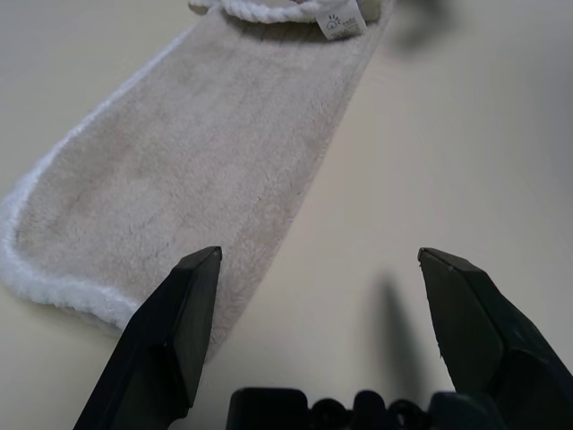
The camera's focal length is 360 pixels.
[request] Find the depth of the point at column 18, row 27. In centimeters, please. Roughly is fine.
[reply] About 27 centimeters.
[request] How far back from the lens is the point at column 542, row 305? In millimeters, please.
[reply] About 160 millimeters.
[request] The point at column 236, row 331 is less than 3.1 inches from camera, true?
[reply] Nope.
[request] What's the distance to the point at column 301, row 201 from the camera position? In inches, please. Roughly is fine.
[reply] About 7 inches.
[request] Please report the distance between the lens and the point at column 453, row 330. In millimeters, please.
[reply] About 96 millimeters.
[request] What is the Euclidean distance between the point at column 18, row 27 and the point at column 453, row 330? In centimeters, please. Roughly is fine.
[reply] About 36 centimeters.
